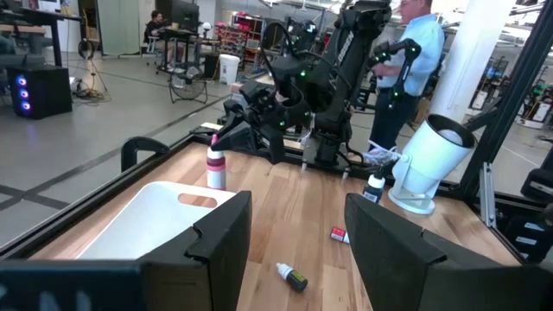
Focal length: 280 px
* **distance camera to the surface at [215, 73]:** 5.6 metres
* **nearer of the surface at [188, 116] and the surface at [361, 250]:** the surface at [361, 250]
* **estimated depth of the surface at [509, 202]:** 0.7 metres
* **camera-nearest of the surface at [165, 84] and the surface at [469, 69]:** the surface at [469, 69]
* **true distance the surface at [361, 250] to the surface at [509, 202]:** 0.8 metres
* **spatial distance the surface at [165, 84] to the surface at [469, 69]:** 4.8 metres
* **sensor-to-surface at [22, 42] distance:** 3.0 metres
